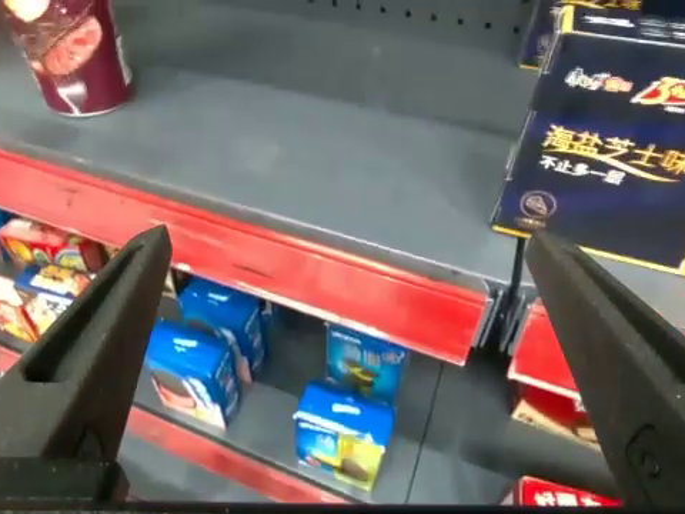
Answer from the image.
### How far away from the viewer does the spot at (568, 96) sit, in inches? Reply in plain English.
The range from the camera to the spot at (568, 96) is 7.9 inches.

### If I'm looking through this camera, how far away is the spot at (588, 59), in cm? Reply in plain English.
The distance from the camera to the spot at (588, 59) is 18.8 centimeters.

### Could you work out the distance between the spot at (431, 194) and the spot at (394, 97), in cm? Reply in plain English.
The Euclidean distance from the spot at (431, 194) to the spot at (394, 97) measures 11.7 centimeters.

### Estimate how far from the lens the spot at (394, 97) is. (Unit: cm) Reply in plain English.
The distance between the lens and the spot at (394, 97) is 35.8 centimeters.

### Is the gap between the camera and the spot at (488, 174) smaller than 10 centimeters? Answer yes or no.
no

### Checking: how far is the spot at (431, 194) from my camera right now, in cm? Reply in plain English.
From the viewpoint of this photo, the spot at (431, 194) is 27.9 centimeters away.

